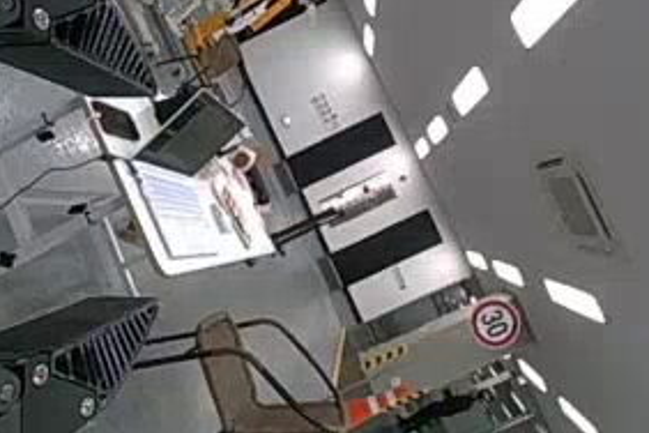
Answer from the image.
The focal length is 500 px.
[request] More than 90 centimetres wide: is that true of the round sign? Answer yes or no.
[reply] no
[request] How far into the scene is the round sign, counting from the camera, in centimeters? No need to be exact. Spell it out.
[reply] four hundred fifty-seven centimetres
